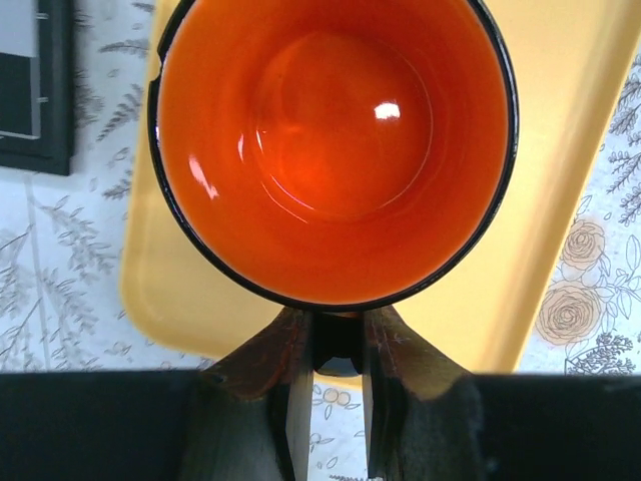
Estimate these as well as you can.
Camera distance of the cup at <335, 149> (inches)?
5.8 inches
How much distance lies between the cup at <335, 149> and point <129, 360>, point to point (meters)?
0.190 meters
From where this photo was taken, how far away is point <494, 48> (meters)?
0.094 meters
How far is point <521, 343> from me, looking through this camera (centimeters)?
23.4 centimeters
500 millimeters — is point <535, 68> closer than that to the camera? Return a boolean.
True
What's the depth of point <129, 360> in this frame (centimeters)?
25.9 centimeters
